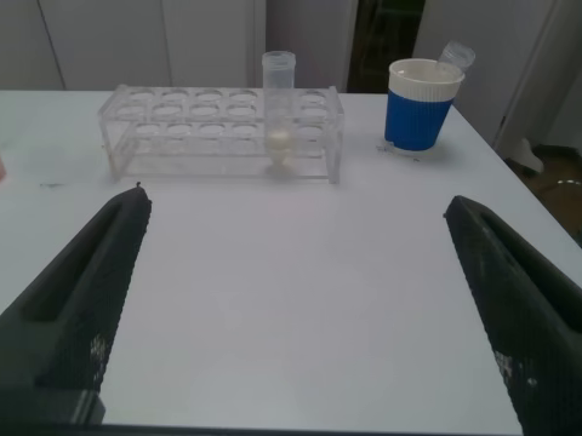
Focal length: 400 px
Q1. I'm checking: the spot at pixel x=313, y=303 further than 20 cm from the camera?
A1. Yep

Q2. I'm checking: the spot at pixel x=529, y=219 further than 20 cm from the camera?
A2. Yep

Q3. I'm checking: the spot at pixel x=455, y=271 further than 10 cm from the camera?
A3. Yep

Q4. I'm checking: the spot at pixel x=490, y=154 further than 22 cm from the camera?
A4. Yep

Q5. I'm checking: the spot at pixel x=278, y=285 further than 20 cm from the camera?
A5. Yep

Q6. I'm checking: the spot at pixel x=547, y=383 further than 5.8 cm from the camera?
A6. Yep

